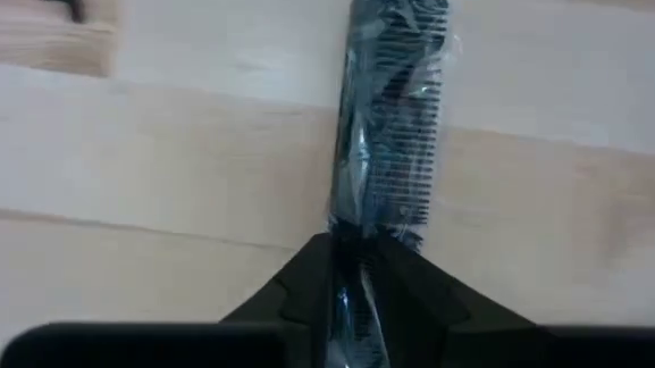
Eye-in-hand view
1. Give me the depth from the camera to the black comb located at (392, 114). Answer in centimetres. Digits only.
9.6
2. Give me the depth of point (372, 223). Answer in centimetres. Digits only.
9.6
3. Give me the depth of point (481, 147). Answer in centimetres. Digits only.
10.2
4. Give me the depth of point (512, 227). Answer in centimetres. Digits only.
10.4
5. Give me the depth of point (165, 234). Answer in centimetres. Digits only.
9.9
